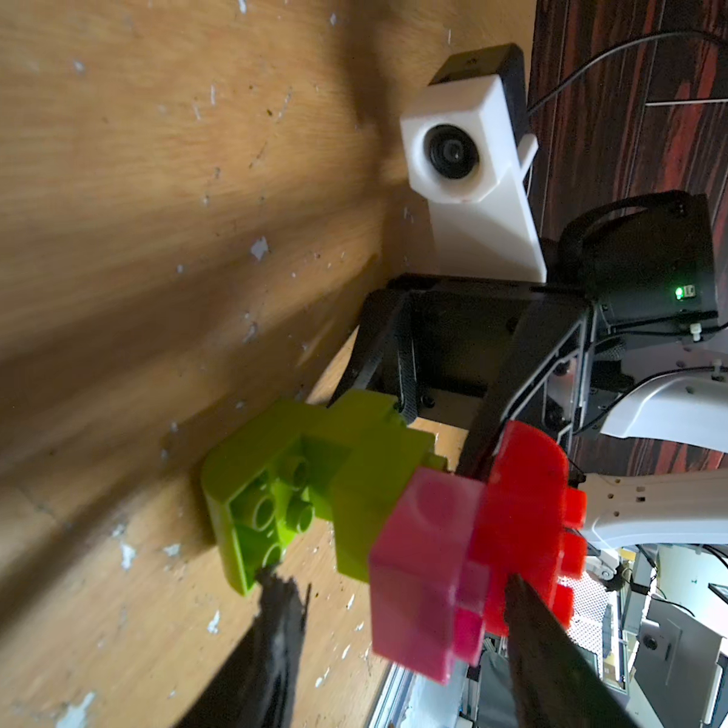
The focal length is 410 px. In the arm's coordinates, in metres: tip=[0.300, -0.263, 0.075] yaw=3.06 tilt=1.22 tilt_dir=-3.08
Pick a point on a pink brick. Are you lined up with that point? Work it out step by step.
Pink brick: at (424, 554)
Where the gripper would land, going straight down: (397, 600)
Offset right in the image ~ 0.002 m
Offset up in the image ~ 0.013 m
Image right, in the arm's axes = (cos(yaw), sin(yaw)) = (cos(3.06), sin(3.06)) = (-0.997, 0.082)
Image up, in the arm's axes = (-sin(yaw), cos(yaw)) = (-0.082, -0.997)
Move = offset right * image right + offset up * image up = 0.002 * (-0.997, 0.082) + 0.013 * (-0.082, -0.997) = (-0.003, -0.013) m
New position = tip + move = (0.300, -0.263) + (-0.003, -0.013) = (0.297, -0.276) m
Distance to move = sqrt((-0.003)**2 + (-0.013)**2) = 0.013 m
Lined up (within 0.02 m)? 0.013 < 0.02, so yes
